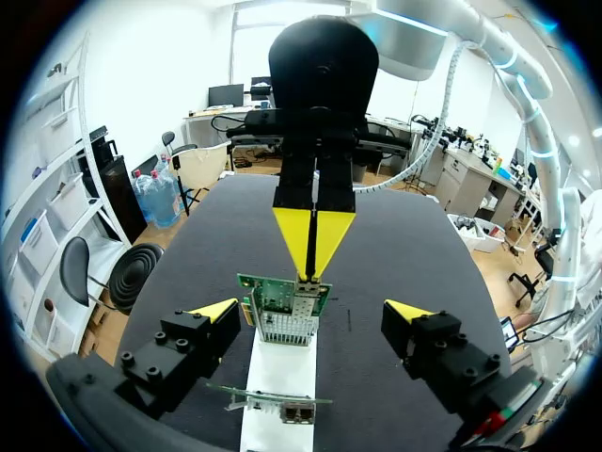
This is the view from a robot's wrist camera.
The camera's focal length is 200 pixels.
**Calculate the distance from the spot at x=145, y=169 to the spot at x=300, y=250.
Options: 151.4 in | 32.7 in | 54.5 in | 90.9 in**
90.9 in

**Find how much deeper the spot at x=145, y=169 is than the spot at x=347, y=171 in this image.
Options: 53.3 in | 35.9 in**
53.3 in

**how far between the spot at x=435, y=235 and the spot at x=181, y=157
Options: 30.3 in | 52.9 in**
52.9 in

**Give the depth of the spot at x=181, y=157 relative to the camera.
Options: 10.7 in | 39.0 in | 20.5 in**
39.0 in

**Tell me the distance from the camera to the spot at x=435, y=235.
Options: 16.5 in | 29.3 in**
16.5 in

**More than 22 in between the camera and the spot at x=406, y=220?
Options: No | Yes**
No

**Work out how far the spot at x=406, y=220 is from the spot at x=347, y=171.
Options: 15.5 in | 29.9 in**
15.5 in

